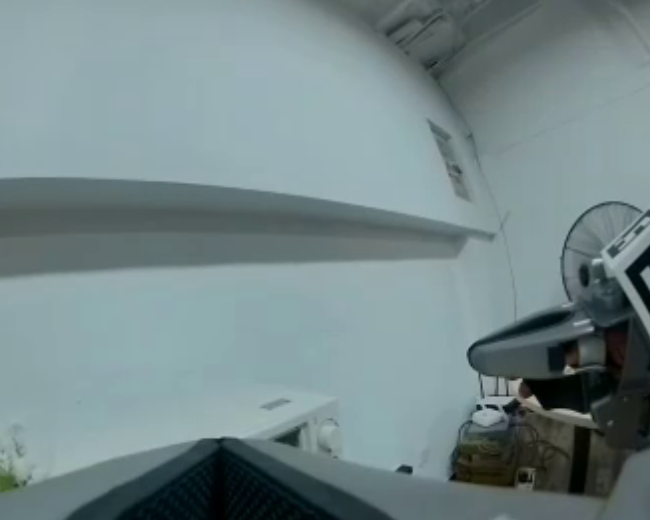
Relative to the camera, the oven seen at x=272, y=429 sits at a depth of 37 centimeters.
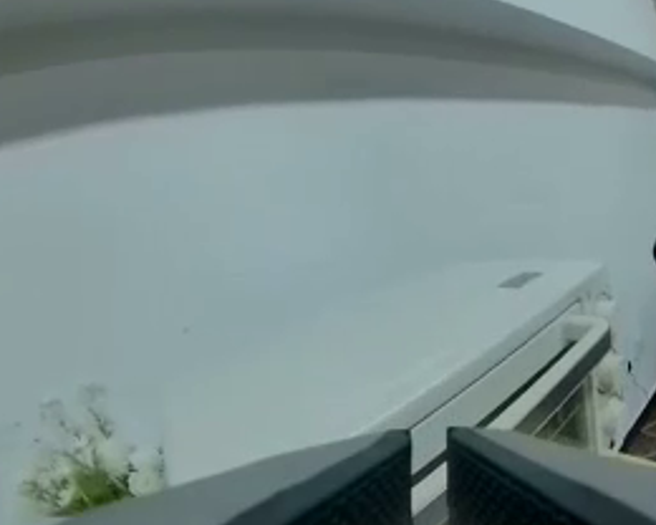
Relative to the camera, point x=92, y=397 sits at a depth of 47 centimeters.
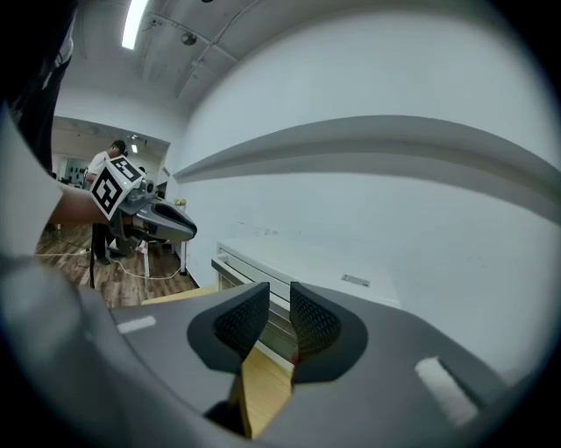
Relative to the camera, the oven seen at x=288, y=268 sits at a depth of 25 centimeters.
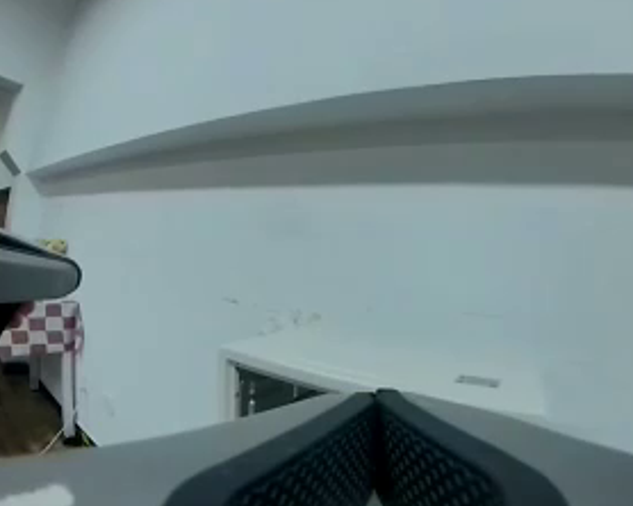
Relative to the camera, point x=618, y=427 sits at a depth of 47 centimeters.
